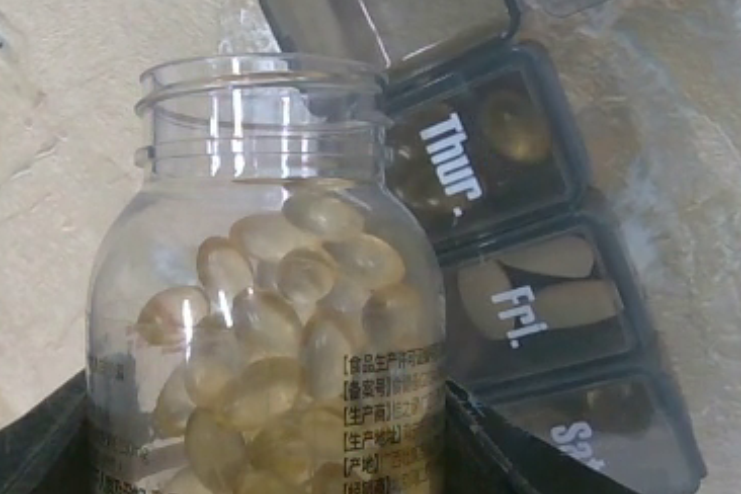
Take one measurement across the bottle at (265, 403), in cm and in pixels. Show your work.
Physical size ≈ 4.8 cm
Opposite edges: (90, 403), (440, 403)
Size in pixels = 440 - 90 = 350 px
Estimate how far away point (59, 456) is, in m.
0.097
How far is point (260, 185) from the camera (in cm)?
10.4
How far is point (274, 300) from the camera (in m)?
0.099
